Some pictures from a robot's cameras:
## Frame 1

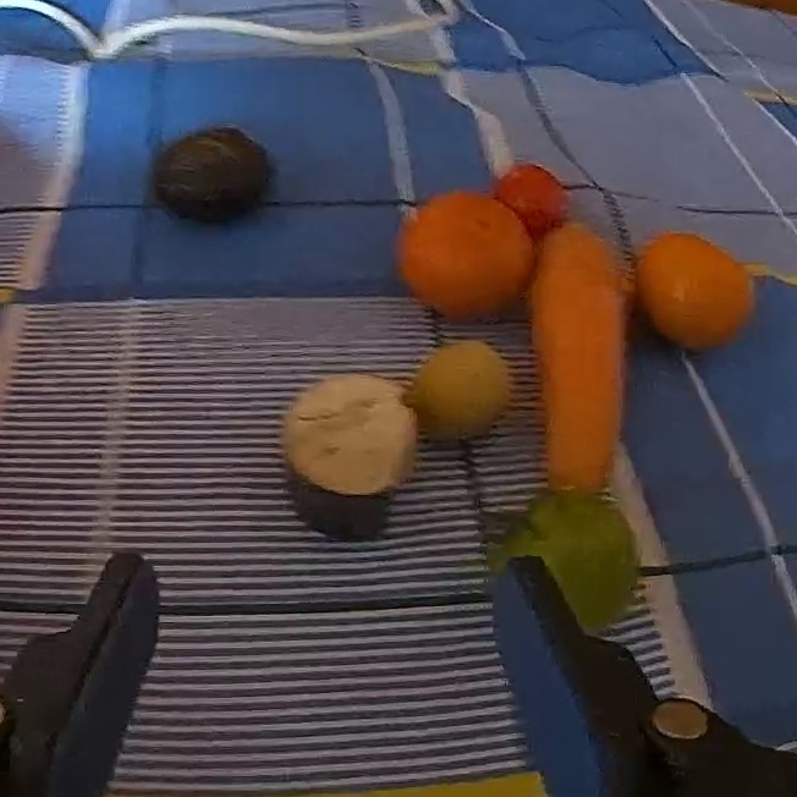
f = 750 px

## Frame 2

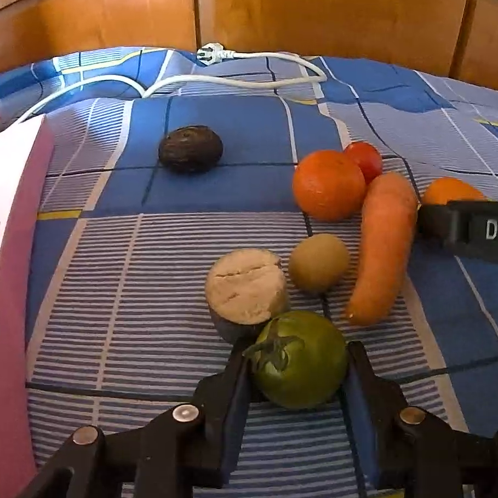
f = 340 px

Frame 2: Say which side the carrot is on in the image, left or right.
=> right
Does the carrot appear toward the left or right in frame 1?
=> right
